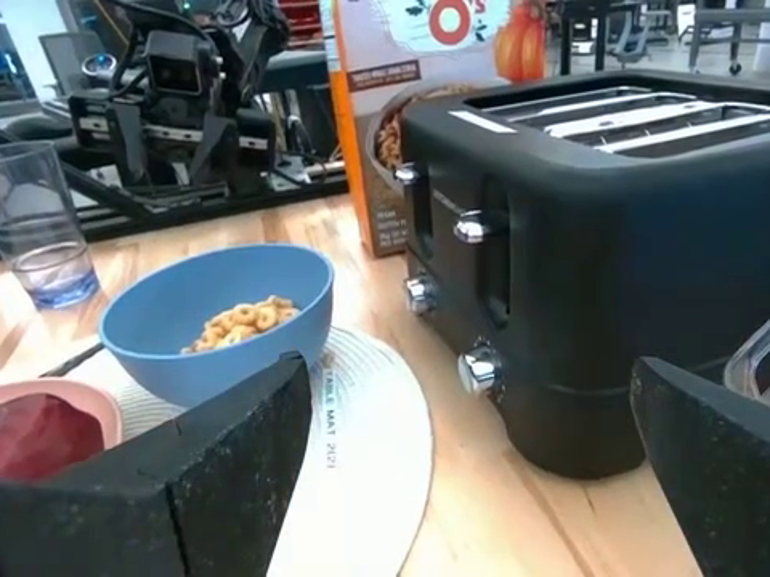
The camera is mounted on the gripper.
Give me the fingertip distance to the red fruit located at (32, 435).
around 262 mm

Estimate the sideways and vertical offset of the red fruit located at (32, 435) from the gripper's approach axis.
left: 208 mm; down: 104 mm

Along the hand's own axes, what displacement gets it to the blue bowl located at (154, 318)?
left: 209 mm; down: 97 mm; forward: 256 mm

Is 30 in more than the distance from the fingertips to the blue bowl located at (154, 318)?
yes

